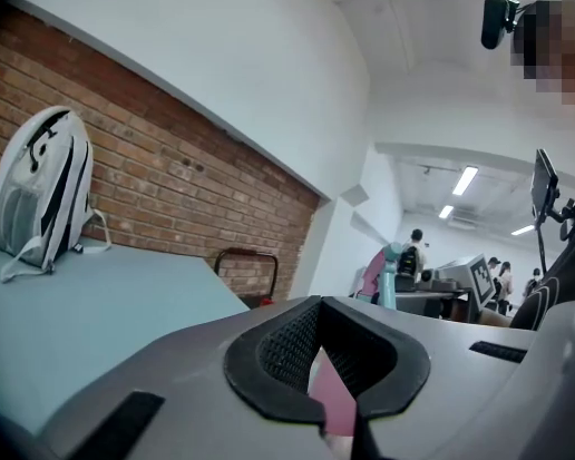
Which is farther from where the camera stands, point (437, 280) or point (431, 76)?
point (431, 76)

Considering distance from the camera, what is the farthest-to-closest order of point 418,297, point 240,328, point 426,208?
1. point 426,208
2. point 418,297
3. point 240,328

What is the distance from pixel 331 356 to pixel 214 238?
966mm

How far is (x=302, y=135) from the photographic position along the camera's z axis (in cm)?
102.2

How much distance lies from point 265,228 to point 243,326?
1.150 m

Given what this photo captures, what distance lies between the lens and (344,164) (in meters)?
1.489

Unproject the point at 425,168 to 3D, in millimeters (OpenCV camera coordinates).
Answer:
(2811, -1249, 2624)

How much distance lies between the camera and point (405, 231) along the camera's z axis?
194.35 inches

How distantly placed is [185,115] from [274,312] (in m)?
0.928

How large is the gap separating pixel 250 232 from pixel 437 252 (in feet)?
19.121

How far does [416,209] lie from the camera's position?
4622 millimetres

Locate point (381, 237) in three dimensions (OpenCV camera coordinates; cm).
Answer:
(217.3, 21.2, 352.8)

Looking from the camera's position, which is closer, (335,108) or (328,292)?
(335,108)

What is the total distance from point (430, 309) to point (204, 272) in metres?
0.836

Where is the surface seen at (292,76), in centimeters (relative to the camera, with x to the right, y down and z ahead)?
(-0.5, -94.9, 80.8)

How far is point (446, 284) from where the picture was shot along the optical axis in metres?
0.159

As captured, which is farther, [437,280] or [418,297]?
[437,280]

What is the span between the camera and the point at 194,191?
2.627 ft

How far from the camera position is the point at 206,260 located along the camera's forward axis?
0.946m

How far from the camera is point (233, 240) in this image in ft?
3.416

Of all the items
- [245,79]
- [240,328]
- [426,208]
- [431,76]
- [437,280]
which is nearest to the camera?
[240,328]

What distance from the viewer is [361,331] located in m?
0.072

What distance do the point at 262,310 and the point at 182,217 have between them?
872mm
